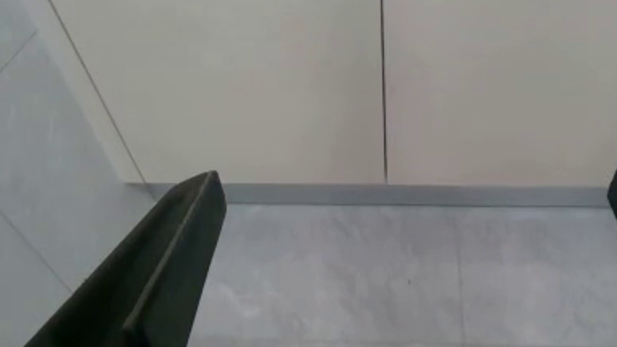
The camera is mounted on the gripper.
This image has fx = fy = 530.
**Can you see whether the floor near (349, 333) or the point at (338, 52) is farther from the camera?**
the floor near (349, 333)

